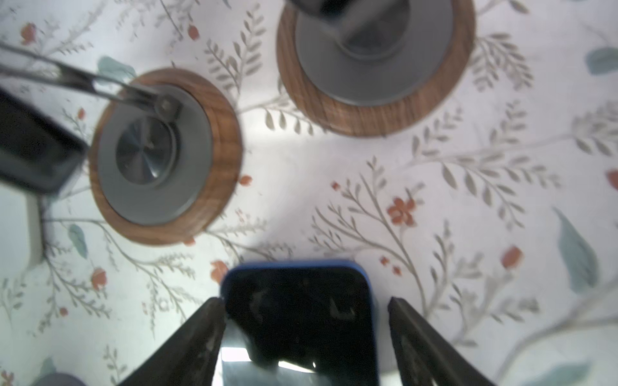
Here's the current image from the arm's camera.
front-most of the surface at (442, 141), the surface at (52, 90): the surface at (442, 141)
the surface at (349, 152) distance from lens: 10.7 centimeters
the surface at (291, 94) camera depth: 11.2 centimeters
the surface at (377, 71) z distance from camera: 9.8 centimeters
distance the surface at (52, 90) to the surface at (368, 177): 21.0 centimeters
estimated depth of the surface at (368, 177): 10.5 centimeters
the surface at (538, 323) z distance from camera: 8.9 centimeters
